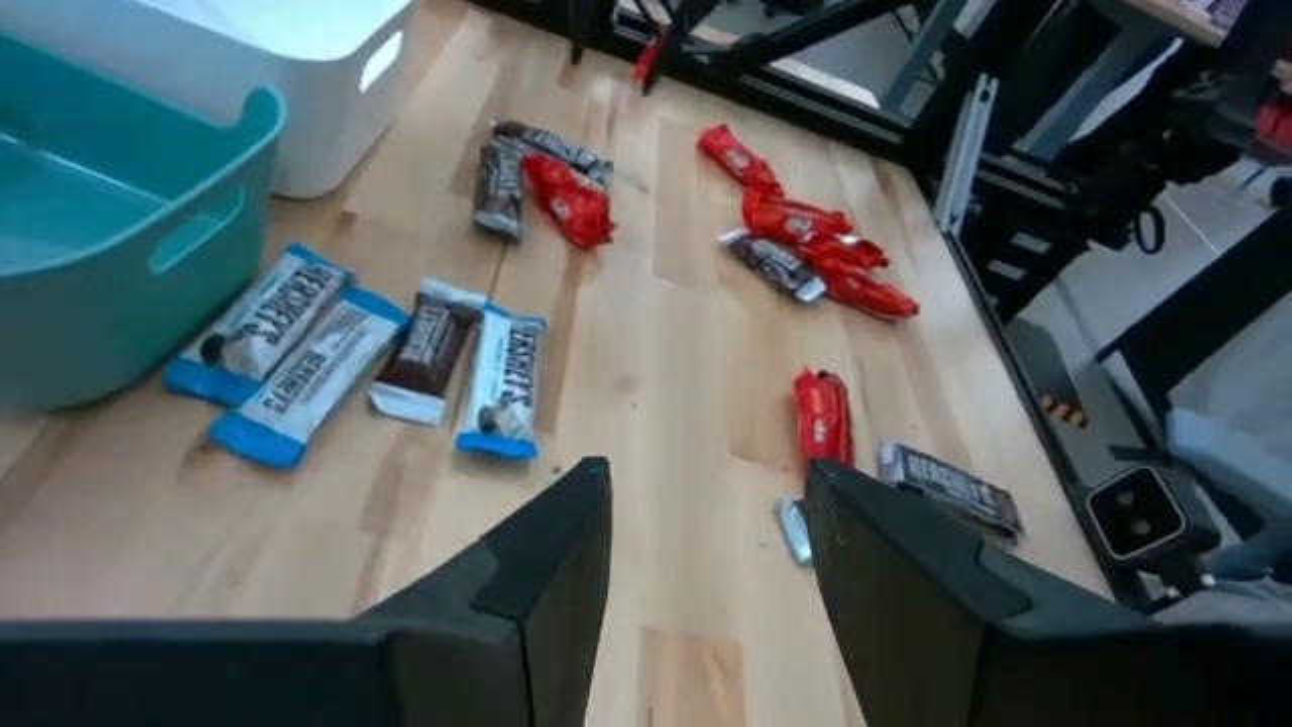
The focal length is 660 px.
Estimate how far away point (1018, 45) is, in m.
0.580
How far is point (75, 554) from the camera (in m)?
0.201
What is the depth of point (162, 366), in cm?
24.8
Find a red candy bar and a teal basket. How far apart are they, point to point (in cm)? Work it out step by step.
Red candy bar: pixel (572, 198), depth ~ 39.2 cm
Teal basket: pixel (132, 182), depth ~ 29.4 cm
Difference in the image plane ~ 19.0 cm
Depth difference = 39.2 - 29.4 = 9.8 cm
Straight-line distance = sqrt(difference in the image plane**2 + depth difference**2) = sqrt(19.0**2 + 9.8**2) = 21.4 cm
